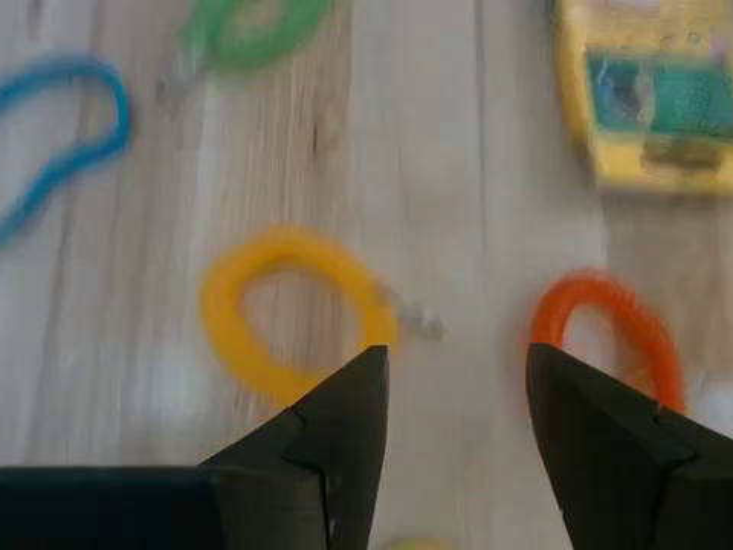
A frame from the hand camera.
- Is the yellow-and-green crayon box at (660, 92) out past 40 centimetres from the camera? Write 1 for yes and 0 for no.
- 0
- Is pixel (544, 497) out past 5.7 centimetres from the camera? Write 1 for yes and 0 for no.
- 1
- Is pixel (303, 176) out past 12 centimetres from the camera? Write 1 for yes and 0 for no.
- 1
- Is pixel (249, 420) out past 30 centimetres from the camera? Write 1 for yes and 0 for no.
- 0
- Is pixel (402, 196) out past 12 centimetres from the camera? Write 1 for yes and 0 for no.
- 1
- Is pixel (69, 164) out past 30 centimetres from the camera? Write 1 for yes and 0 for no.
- 0
